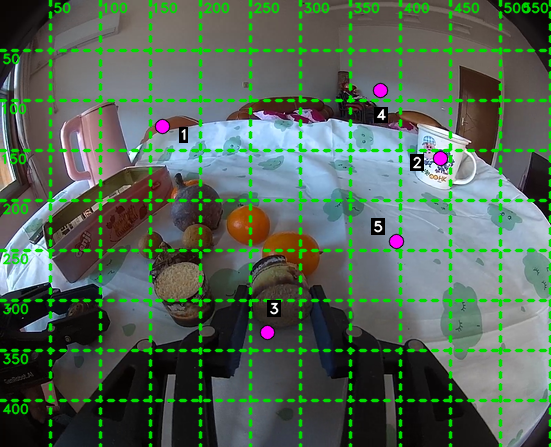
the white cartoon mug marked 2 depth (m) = 0.243
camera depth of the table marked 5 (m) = 0.175
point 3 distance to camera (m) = 0.118
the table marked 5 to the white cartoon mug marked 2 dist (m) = 0.206
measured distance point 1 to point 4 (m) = 4.063
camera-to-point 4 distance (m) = 3.086
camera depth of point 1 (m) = 1.204
